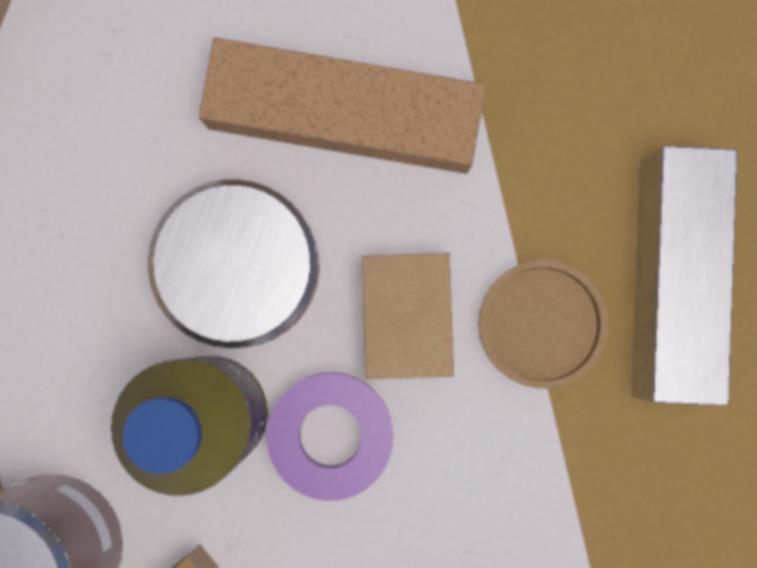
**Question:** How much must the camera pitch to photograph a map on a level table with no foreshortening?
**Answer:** 2°

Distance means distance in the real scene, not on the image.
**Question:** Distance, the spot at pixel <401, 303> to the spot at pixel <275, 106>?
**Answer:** 11.7 cm

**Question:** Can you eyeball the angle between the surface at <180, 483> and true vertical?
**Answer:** 30°

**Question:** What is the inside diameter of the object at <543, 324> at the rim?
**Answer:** 5.9 cm

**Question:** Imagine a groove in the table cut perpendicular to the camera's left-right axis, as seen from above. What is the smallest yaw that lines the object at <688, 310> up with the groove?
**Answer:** 1°

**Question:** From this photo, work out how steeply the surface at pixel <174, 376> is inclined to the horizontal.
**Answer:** 59°

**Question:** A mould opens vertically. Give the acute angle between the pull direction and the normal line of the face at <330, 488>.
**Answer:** 0°

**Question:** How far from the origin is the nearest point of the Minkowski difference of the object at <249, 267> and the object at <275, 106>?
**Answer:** 2.6 cm

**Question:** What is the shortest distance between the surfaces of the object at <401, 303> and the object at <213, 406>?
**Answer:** 5.3 cm

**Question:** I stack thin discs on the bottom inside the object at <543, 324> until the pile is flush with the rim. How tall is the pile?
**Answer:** 1.0 cm

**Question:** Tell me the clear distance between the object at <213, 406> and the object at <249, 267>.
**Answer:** 0.5 cm

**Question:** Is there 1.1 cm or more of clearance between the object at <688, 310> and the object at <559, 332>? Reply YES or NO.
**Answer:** YES

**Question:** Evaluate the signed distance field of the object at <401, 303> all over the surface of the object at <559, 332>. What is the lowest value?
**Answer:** 1.5 cm

